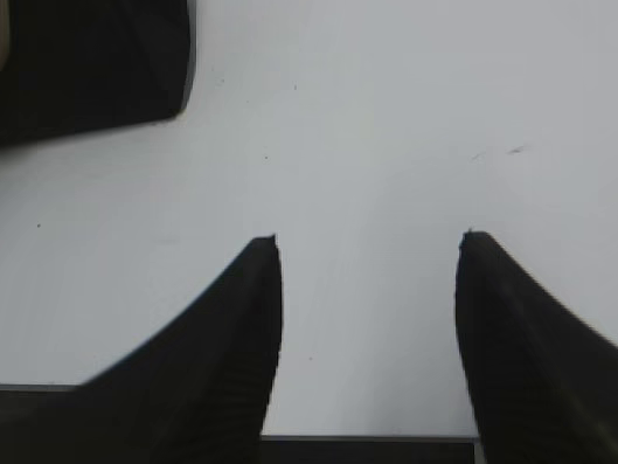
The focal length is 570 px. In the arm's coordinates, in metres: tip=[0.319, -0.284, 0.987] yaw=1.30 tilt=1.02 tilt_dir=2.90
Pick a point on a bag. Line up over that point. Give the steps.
Bag: pixel (88, 8)
Spot straight below the gripper: (388, 442)
Error right in the image ~ -0.178 m
Error up in the image ~ 0.240 m
Image right, in the arm's axes = (cos(yaw), sin(yaw)) = (cos(1.30), sin(1.30)) = (0.267, 0.964)
Image up, in the arm's axes = (-sin(yaw), cos(yaw)) = (-0.964, 0.267)
Move = error right * image right + error up * image up = -0.178 * (0.267, 0.964) + 0.240 * (-0.964, 0.267) = (-0.279, -0.108) m
Target = tip + move = (0.319, -0.284) + (-0.279, -0.108) = (0.040, -0.392) m
Length of the move = sqrt((-0.279)**2 + (-0.108)**2) = 0.299 m
Lined up to begin with (within 0.02 m)? 0.299 >= 0.02, so no
